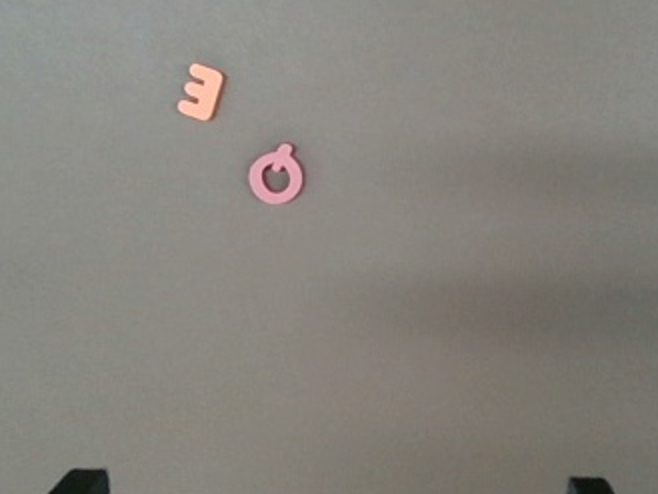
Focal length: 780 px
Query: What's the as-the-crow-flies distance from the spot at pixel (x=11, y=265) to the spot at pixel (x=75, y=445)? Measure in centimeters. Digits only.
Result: 13
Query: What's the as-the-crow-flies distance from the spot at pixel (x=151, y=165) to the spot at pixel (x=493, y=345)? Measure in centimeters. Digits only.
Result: 25
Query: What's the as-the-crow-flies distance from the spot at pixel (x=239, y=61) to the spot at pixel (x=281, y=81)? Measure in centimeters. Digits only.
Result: 3
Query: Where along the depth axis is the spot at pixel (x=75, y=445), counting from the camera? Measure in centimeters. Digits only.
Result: 54
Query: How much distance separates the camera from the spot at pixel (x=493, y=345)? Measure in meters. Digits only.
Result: 0.51
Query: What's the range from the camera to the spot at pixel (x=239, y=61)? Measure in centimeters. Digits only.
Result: 48
